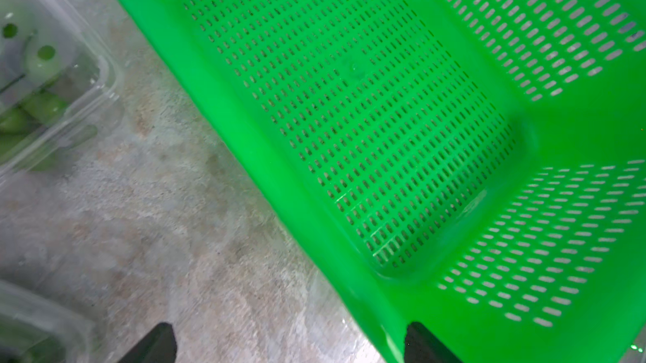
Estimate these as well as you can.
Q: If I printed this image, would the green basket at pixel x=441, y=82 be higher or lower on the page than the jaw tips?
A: higher
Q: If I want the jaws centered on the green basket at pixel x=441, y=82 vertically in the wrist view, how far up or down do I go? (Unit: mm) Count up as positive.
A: 47
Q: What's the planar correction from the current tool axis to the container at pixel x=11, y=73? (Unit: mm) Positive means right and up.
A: [-165, 65]
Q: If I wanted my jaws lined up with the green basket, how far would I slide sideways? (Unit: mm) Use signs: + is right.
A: 132
